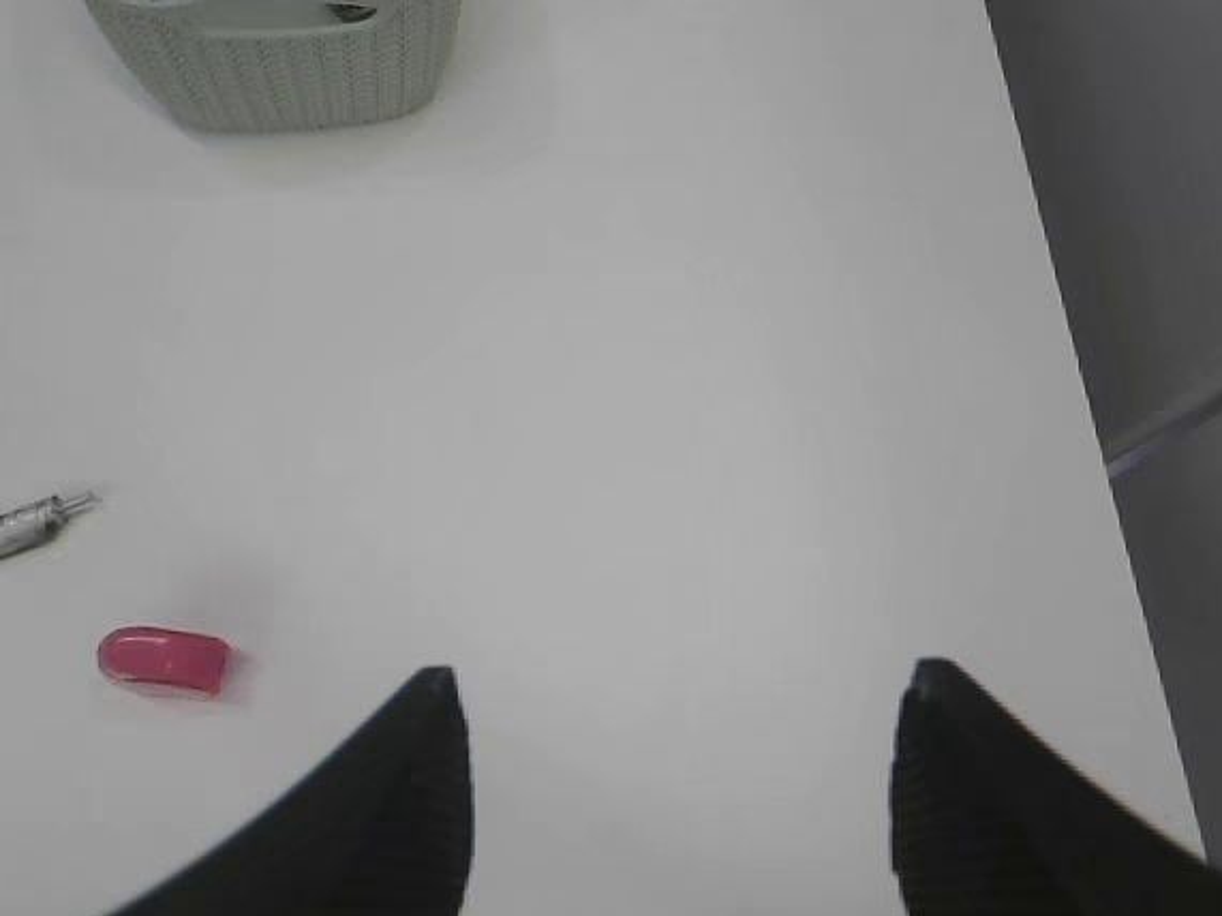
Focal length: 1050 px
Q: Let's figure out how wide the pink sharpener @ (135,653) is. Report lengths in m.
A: 0.018 meters
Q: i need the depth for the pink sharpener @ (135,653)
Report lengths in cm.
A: Approximately 35.7 centimeters.
